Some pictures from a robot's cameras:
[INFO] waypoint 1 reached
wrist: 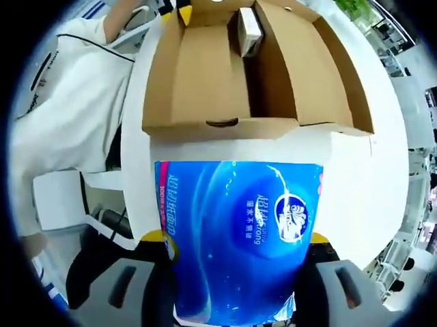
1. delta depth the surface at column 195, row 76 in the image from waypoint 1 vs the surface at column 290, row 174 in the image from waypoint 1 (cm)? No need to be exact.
14 cm
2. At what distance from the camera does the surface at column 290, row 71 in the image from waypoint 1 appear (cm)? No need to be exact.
13 cm
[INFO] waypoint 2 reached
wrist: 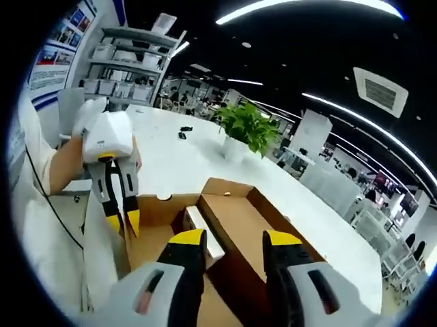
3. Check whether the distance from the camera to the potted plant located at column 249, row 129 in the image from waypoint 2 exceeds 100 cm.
no
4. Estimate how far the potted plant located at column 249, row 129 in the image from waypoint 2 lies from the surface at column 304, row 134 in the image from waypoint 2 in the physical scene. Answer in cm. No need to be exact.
532 cm
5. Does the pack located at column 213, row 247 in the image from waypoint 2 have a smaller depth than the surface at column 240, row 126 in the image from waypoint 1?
no
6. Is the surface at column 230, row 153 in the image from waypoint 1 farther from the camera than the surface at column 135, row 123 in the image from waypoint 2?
no
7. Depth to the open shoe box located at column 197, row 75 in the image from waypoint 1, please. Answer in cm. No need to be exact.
21 cm
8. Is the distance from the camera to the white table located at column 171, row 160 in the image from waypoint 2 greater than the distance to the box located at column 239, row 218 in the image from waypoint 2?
yes
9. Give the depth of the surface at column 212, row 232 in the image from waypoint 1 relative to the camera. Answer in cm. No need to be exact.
6 cm
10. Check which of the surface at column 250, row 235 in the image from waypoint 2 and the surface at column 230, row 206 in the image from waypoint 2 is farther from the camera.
the surface at column 230, row 206 in the image from waypoint 2
